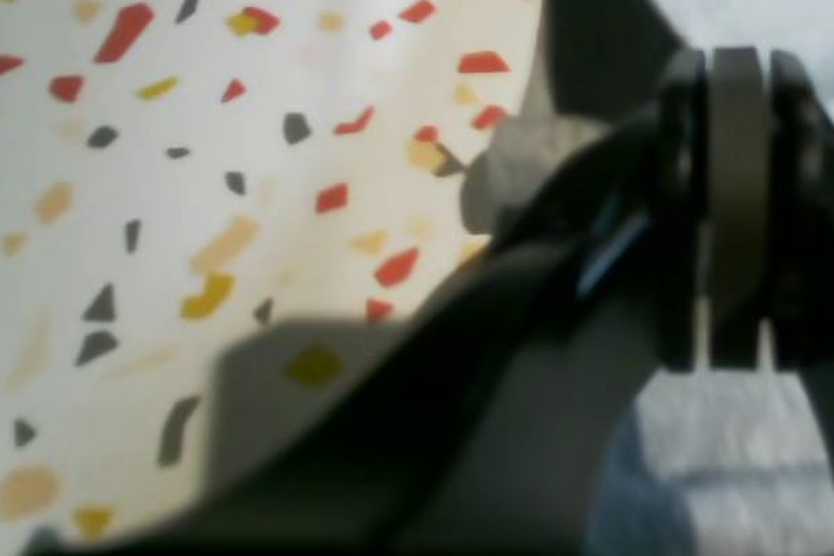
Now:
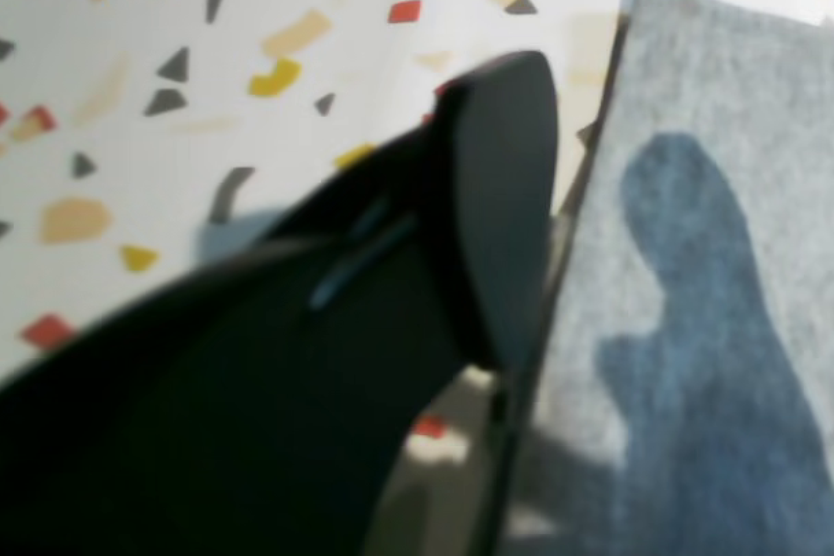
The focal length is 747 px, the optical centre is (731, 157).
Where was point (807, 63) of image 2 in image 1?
hidden
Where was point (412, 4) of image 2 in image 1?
[338, 189]
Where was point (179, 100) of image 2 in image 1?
[110, 342]
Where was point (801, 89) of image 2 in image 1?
hidden
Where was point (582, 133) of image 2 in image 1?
hidden
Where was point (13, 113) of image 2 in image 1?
out of view
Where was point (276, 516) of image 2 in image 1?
on the gripper
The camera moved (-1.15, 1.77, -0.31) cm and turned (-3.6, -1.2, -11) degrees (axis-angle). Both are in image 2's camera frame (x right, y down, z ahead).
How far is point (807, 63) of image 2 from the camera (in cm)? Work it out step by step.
In image 1: hidden, so can't triangulate
Depth: about 21.0 cm
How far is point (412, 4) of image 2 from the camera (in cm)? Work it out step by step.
In image 1: (338, 189)
Lens distortion: small
Without the rotation = (338, 189) rotated by (3.6, 1.2, 11) degrees = (362, 69)
Shift in y = 69 - 4 = 65 px
Pixels from centre = 69 - 157 = -88 px
Depth = (focal length * move down - pixels from centre * move ahead) / shift = (747 * 1.77 - (-88) * (-0.31)) / 65 = (1322.19 - 27.28) / 65 = 1294.91 / 65 = 19.9 cm
